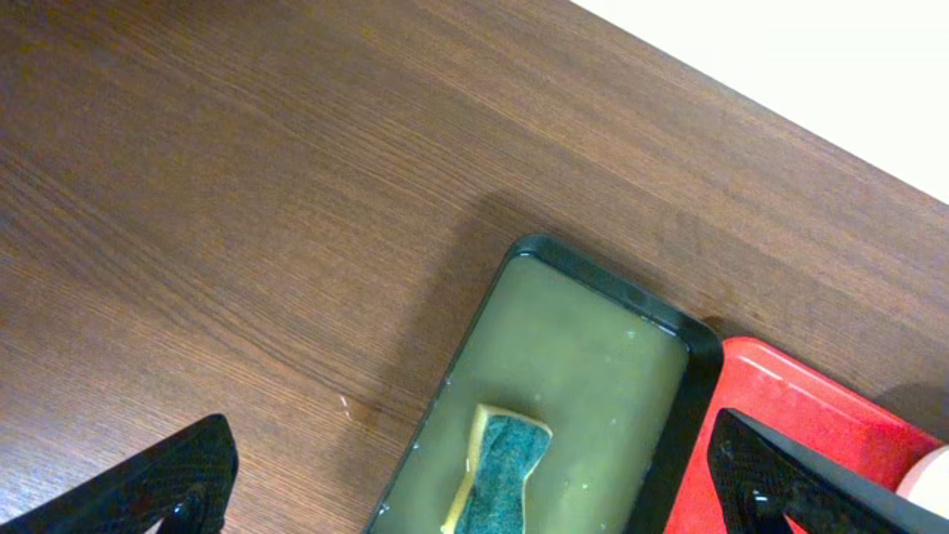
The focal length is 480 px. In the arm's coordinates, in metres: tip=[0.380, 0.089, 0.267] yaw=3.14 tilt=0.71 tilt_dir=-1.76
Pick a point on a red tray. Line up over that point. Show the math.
Red tray: pixel (768, 386)
Going straight down, the gripper lands at: (413, 398)
Offset right in the picture: about 0.301 m
Offset up in the picture: about 0.011 m
Picture right, in the arm's axes = (cos(yaw), sin(yaw)) = (cos(3.14), sin(3.14)) = (-1.000, 0.002)
Picture up, in the arm's axes = (-sin(yaw), cos(yaw)) = (-0.002, -1.000)
Move = offset right * picture right + offset up * picture up = 0.301 * (-1.000, 0.002) + 0.011 * (-0.002, -1.000) = (-0.301, -0.010) m
Goal = tip + move = (0.380, 0.089) + (-0.301, -0.010) = (0.079, 0.079) m
Length of the move = sqrt((-0.301)^2 + (-0.010)^2) = 0.301 m
Lined up before the move (within 0.02 m)? 0.301 >= 0.02, so no
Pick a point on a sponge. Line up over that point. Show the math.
Sponge: pixel (509, 442)
Going straight down, the gripper lands at: (413, 398)
Offset right in the picture: about 0.067 m
Offset up in the picture: about -0.029 m
Picture right, in the arm's axes = (cos(yaw), sin(yaw)) = (cos(3.14), sin(3.14)) = (-1.000, 0.002)
Picture up, in the arm's axes = (-sin(yaw), cos(yaw)) = (-0.002, -1.000)
Move = offset right * picture right + offset up * picture up = 0.067 * (-1.000, 0.002) + (-0.029) * (-0.002, -1.000) = (-0.067, 0.029) m
Goal = tip + move = (0.380, 0.089) + (-0.067, 0.029) = (0.313, 0.118) m
Length of the move = sqrt((-0.067)^2 + 0.029^2) = 0.073 m
Lined up before the move (within 0.02 m)? 0.073 >= 0.02, so no
